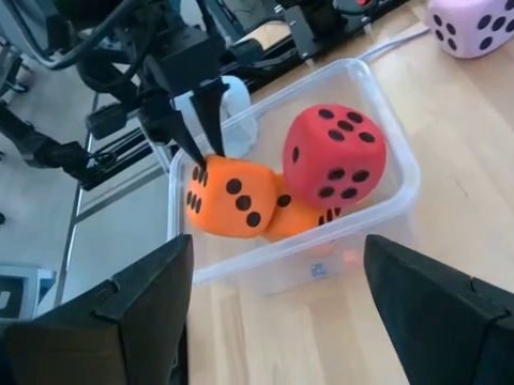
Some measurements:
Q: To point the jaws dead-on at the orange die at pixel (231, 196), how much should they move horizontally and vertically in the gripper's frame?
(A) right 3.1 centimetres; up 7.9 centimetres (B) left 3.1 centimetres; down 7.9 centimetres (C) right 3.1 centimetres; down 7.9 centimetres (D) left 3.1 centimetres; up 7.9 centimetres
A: B
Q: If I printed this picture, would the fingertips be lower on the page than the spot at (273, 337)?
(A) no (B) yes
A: A
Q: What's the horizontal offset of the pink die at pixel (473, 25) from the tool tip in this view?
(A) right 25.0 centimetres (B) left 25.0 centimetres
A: A
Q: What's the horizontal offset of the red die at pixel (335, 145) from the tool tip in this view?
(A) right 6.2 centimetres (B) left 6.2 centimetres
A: A
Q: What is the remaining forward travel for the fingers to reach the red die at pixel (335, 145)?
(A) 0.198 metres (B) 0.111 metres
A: A
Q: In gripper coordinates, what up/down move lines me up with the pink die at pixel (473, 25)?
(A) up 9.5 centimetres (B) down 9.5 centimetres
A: A
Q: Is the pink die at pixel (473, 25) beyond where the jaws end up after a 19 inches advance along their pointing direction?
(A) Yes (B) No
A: B
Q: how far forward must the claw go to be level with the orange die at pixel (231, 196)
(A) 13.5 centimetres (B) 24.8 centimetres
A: B
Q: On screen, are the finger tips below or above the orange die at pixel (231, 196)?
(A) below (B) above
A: A
